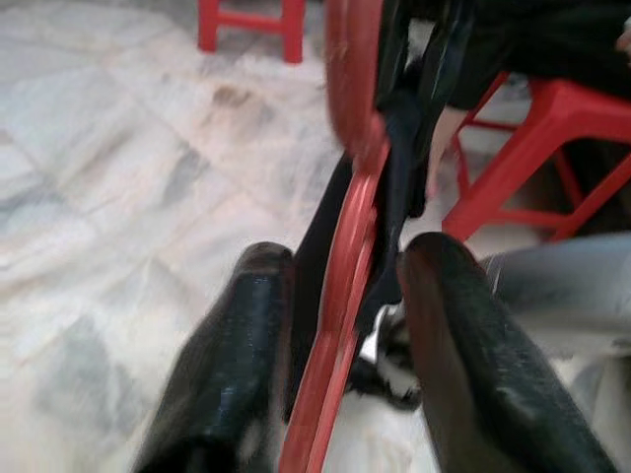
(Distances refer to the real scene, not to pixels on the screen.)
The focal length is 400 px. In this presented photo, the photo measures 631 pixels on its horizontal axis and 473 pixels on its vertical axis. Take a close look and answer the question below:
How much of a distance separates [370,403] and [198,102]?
91.8 cm

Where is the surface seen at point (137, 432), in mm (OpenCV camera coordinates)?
(-335, 359, 719)

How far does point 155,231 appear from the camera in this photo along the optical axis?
920 mm

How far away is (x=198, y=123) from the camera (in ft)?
3.620

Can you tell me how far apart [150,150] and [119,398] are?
0.606 metres

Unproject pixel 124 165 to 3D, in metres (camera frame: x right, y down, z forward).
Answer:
(-0.495, -0.177, 0.995)

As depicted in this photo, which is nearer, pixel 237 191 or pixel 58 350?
pixel 58 350

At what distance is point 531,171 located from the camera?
888mm

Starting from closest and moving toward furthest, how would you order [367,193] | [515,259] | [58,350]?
[367,193]
[515,259]
[58,350]

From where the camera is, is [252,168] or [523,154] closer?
[523,154]

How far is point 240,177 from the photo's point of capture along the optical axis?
1.034 metres

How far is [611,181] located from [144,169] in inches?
43.91

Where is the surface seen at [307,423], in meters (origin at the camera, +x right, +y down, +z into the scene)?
(-0.004, 0.053, 0.111)

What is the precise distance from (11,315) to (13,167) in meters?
0.382

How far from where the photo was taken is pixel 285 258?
9.6 cm

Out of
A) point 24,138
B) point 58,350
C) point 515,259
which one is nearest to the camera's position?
point 515,259

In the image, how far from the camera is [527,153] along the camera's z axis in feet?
2.800

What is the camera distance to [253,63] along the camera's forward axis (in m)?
1.268

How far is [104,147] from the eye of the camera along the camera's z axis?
3.320 ft

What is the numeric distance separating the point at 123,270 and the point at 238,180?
0.349m

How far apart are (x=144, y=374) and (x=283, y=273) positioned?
804mm

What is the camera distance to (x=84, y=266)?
85.4 centimetres

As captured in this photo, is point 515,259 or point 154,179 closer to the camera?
point 515,259
